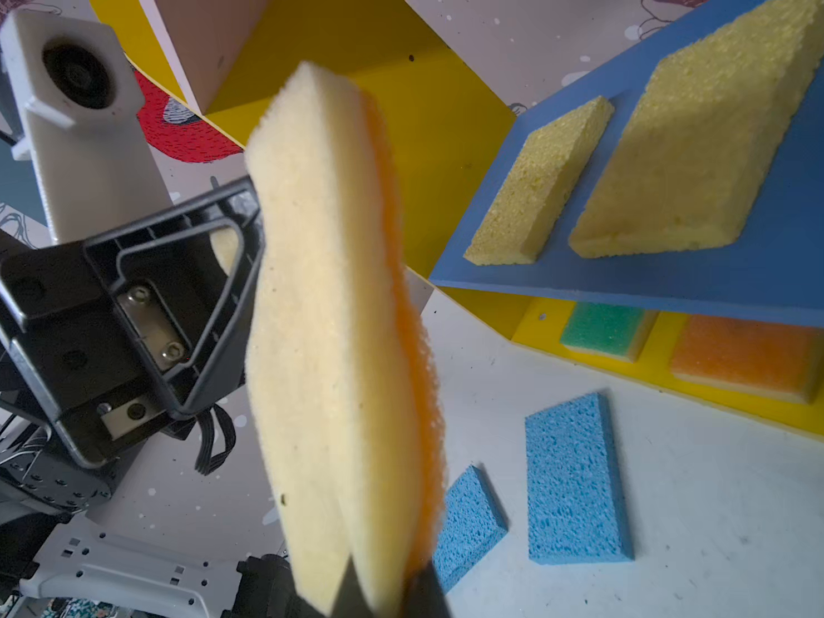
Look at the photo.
Q: The pale sponge at <682, 177> lands on which side, left or right, if the image is flipped top-to-bottom?
A: Right.
Q: If each object's y is its pixel distance from the top edge of the image, which is farther from zero, the blue sponge at <578, 527> or the pale sponge at <682, 177>?
A: The blue sponge.
Q: Sorting objects by depth in ascending order, with depth measured from the camera, which comes first, the pale sponge at <682, 177> or the blue sponge at <578, 527>?
A: The pale sponge.
Q: If the blue sponge at <578, 527> swapped spots with whatever lies at the centre of the frame, would the blue sponge at <578, 527> head right or left?
A: Left.
